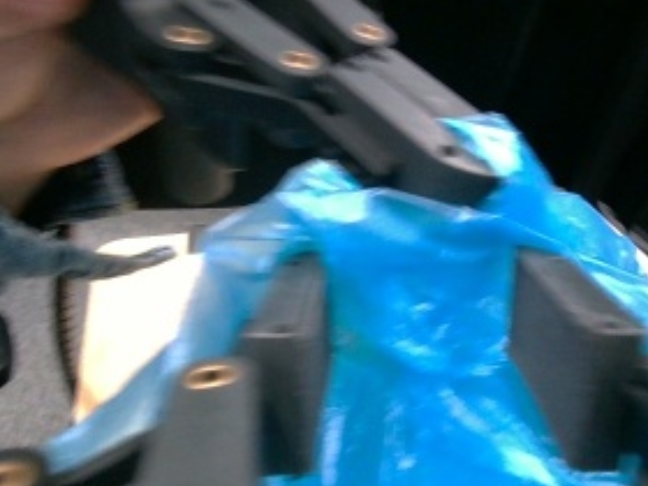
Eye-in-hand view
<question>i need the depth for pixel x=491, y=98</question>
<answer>138.2 cm</answer>
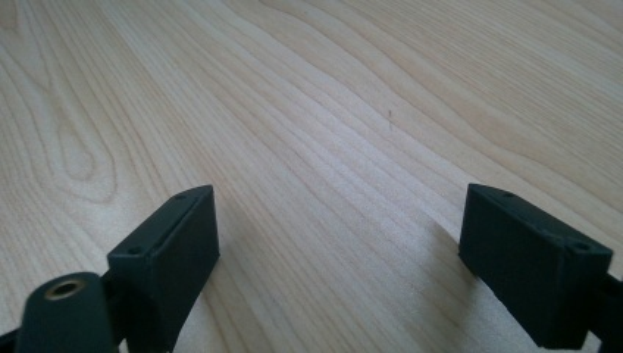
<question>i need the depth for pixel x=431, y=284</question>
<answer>9.8 cm</answer>
